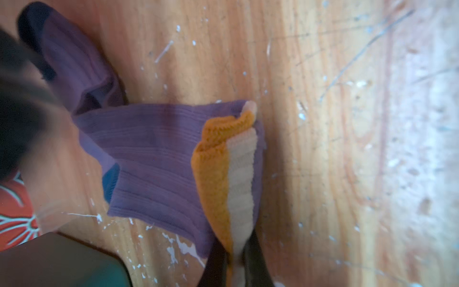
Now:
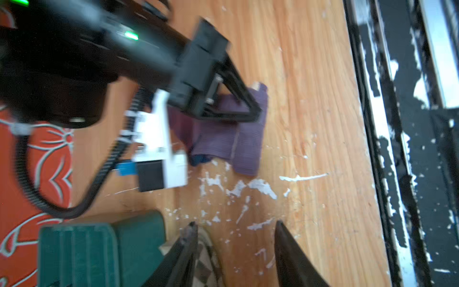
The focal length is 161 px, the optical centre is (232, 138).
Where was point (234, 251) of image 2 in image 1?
out of view
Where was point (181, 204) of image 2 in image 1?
[145, 260]
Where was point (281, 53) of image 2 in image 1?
out of view
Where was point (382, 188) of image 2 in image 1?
out of view
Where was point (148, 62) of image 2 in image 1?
moved
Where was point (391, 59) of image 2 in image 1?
out of view
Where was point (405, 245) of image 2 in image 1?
out of view
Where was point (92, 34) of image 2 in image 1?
moved
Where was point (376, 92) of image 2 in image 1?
out of view
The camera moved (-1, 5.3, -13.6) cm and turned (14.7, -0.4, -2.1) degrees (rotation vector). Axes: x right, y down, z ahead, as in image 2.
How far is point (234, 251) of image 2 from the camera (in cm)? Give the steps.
Match in image 1: out of view, so can't triangulate
Depth by eye ≈ 21.7 cm
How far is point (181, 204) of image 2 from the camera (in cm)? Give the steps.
Match in image 1: (145, 260)
Lens distortion: small, but non-square pixels can throw off triangulation
Depth by eye ≈ 26.8 cm
